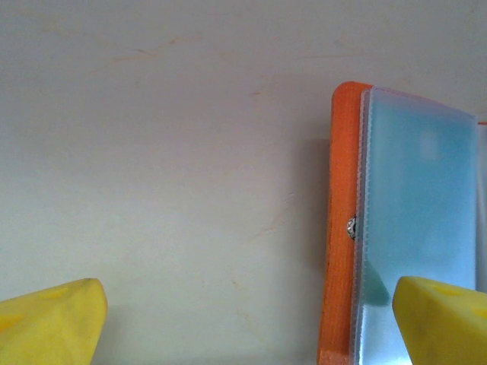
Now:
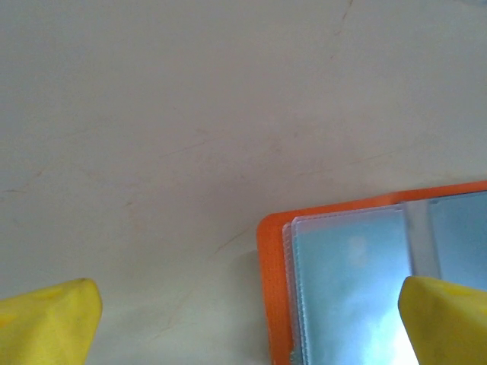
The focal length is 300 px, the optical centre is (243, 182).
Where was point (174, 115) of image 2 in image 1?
[317, 24]
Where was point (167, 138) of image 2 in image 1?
[306, 43]
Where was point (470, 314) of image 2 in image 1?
on the gripper
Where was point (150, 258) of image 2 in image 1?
[266, 152]
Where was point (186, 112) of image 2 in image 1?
[328, 24]
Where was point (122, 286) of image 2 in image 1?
[231, 173]
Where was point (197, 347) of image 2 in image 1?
[297, 256]
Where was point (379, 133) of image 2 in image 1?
out of view
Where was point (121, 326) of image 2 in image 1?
[221, 215]
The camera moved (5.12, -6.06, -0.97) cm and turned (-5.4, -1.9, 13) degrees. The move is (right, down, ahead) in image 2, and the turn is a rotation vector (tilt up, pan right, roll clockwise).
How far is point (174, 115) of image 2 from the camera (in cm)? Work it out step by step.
Match in image 1: (317, 24)
Lens distortion: small
Without the rotation = (317, 24) rotated by (5.4, 1.9, -13) degrees = (289, -30)
Shift in y = -30 - 115 = -145 px
Pixels from centre = -30 - 182 = -212 px
Depth = (focal length * move down - pixels from centre * move ahead) / shift = (300 * (-6.06) - (-212) * (-0.97)) / (-145) = (-1818 - 205.64) / (-145) = -2023.64 / (-145) = 14.0 cm
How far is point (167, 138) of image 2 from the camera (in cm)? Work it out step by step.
Match in image 1: (306, 43)
Lens distortion: small
Without the rotation = (306, 43) rotated by (5.4, 1.9, -13) degrees = (282, -6)
Shift in y = -6 - 138 = -144 px
Pixels from centre = -6 - 182 = -188 px
Depth = (focal length * move down - pixels from centre * move ahead) / shift = (300 * (-6.06) - (-188) * (-0.97)) / (-144) = (-1818 - 182.36) / (-144) = -2000.36 / (-144) = 13.9 cm
